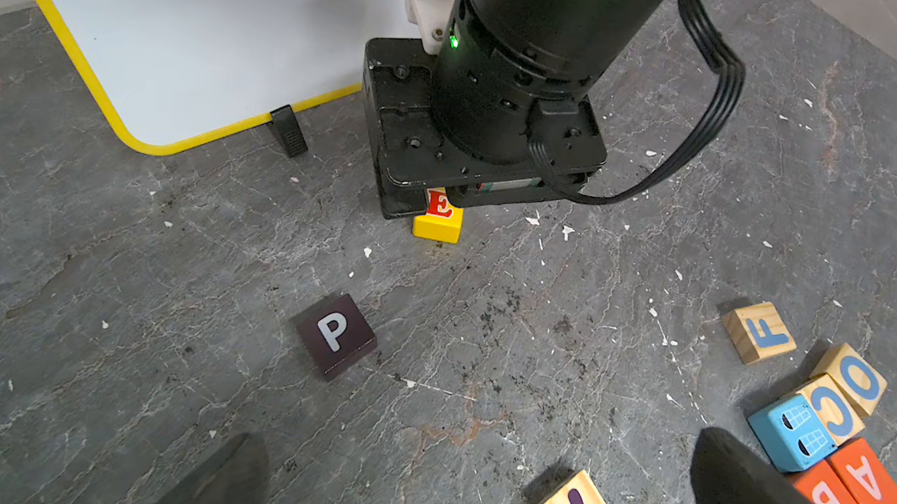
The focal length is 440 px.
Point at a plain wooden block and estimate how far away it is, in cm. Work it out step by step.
Pixel: (753, 325)
Opposite edges: (734, 343), (782, 322)
Size in the image = sqrt((782 - 734)^2 + (343 - 322)^2) = 52 px
True size ≈ 3.3 cm
Depth = focal length * true size / size in the image = 440 * 3.3 / 52 = 27.9 cm
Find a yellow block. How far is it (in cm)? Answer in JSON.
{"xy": [439, 224], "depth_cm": 26.7}
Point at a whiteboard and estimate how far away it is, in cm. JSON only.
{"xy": [203, 39], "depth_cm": 24.5}
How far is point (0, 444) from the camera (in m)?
0.190
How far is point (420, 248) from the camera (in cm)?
27.4
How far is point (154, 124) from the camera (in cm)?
24.8
